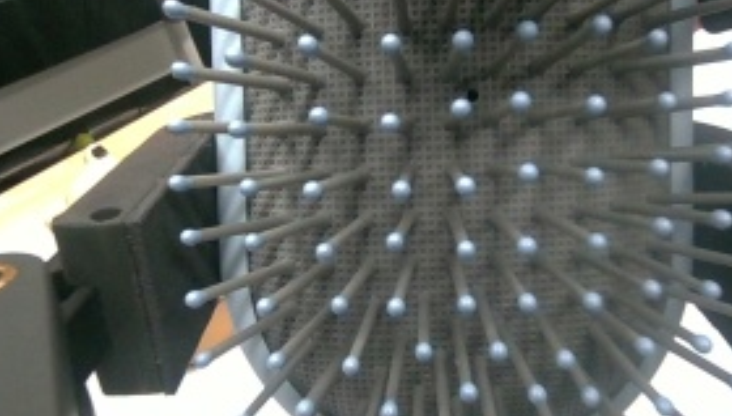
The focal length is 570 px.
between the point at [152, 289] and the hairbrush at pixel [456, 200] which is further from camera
The hairbrush at pixel [456, 200]
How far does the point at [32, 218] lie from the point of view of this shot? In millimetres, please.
416 millimeters
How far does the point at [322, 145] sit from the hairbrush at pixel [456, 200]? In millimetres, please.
26 millimeters
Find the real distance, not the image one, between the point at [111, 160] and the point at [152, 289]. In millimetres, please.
423 millimeters
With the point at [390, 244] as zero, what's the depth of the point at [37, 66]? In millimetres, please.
1523 millimeters
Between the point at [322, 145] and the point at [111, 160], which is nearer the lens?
The point at [322, 145]
